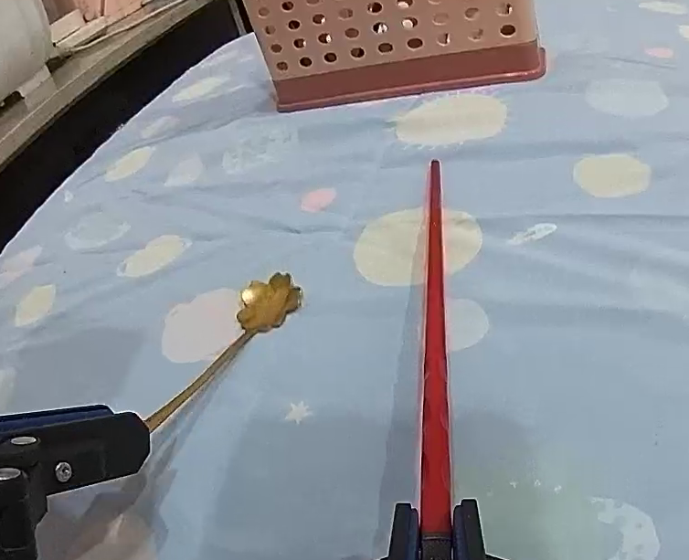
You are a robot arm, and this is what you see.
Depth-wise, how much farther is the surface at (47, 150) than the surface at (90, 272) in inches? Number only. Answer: 16.3
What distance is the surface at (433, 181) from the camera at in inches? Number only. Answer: 10.1
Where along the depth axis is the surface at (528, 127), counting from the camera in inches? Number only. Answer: 10.9
